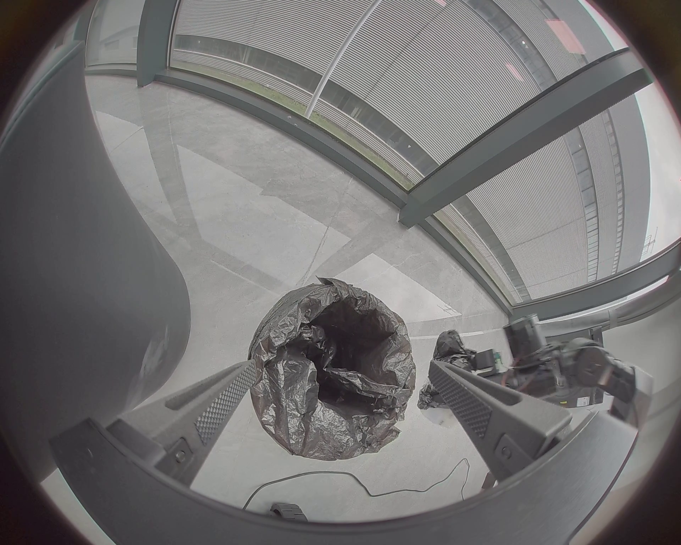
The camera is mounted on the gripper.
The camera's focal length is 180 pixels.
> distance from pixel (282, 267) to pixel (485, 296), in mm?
That's roughly 1304 mm.
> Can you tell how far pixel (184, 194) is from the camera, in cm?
Depth: 37.1 cm.
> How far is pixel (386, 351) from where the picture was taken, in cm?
Approximately 26.3 cm.
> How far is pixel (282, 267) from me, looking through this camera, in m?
The camera is 0.459 m from pixel (282, 267).
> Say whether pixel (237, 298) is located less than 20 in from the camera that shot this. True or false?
True.
